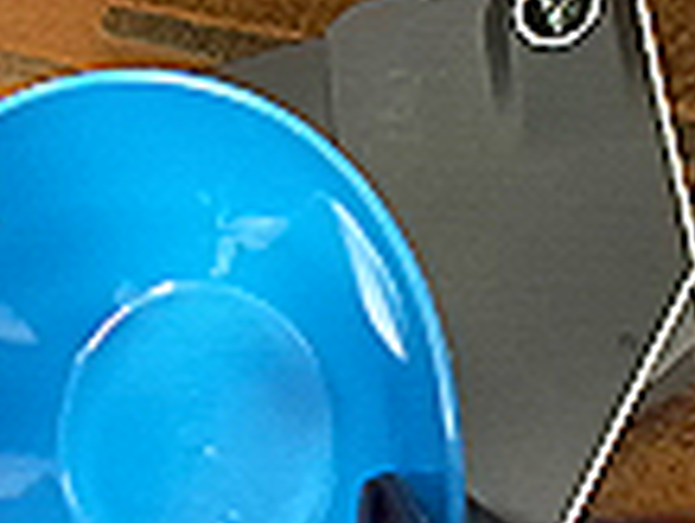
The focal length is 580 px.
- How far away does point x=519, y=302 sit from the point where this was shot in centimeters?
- around 39.3 cm
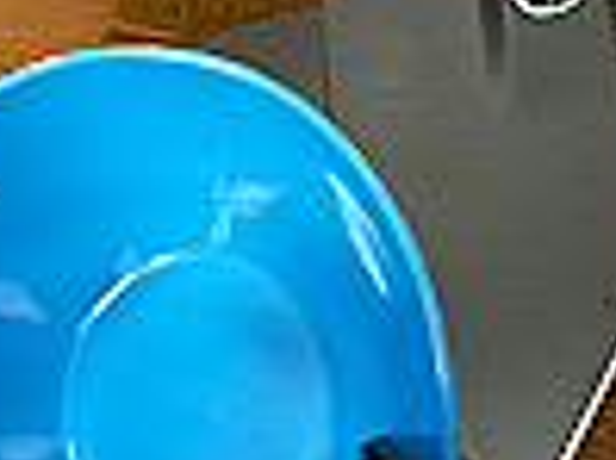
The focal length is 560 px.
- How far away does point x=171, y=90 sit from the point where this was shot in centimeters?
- around 14.1 cm
